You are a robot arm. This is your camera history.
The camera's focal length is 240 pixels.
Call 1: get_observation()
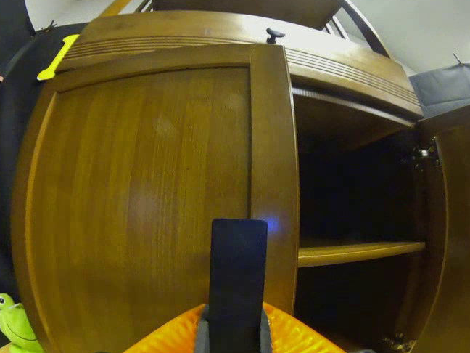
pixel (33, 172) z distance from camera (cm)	17.5
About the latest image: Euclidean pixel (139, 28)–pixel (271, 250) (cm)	34.6
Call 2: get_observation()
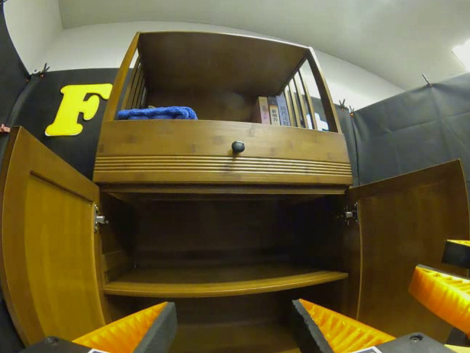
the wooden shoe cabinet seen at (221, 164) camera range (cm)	45.0
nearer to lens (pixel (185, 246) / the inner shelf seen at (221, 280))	inner shelf seen at (221, 280)
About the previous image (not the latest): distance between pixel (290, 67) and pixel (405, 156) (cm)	27.2
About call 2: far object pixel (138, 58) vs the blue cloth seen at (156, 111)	pixel (138, 58)
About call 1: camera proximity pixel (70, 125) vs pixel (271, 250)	pixel (271, 250)
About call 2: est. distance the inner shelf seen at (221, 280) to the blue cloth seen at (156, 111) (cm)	45.8
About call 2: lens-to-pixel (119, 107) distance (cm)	52.1
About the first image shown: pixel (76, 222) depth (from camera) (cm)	16.9
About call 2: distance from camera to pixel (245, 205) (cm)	77.8
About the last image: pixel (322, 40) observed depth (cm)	188.5
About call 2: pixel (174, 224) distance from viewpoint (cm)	72.6
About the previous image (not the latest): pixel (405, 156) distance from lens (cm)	33.5
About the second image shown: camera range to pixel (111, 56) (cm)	107.5
